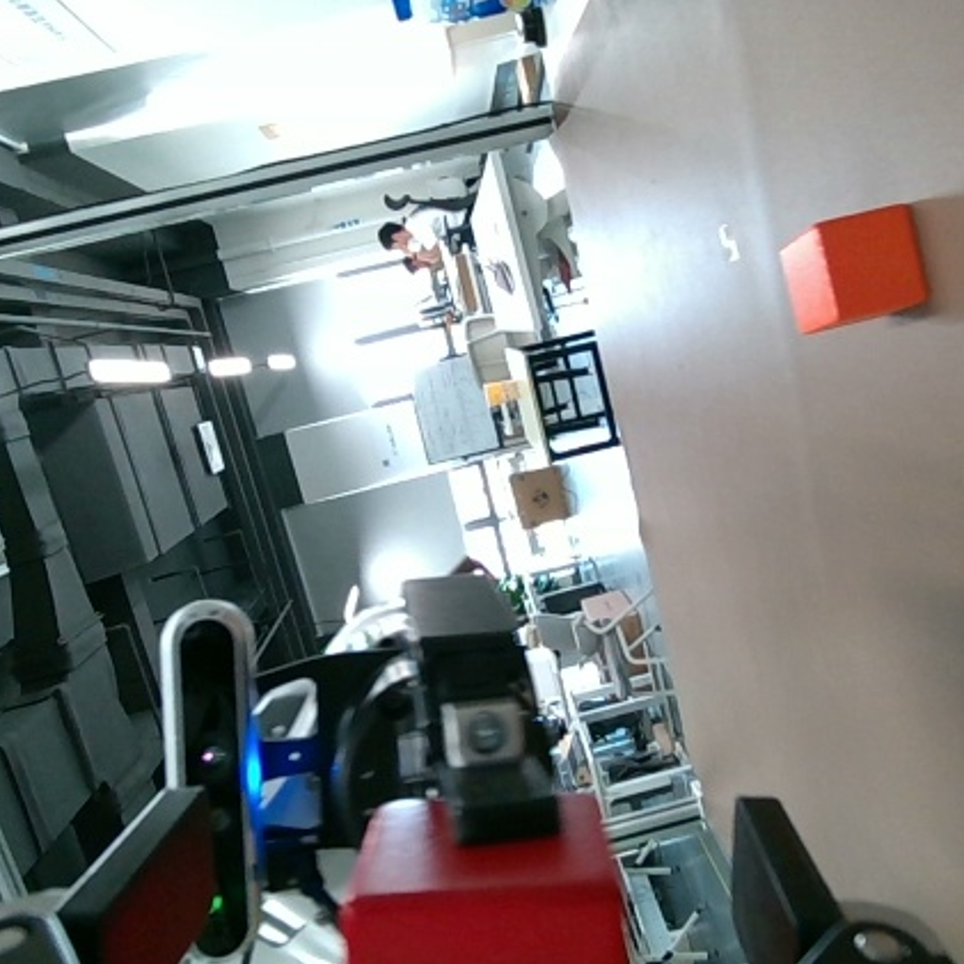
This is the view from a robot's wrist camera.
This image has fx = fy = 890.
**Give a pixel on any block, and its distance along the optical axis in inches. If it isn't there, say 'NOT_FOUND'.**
[482, 937], 6 inches

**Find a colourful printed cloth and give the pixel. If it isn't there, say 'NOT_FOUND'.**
NOT_FOUND

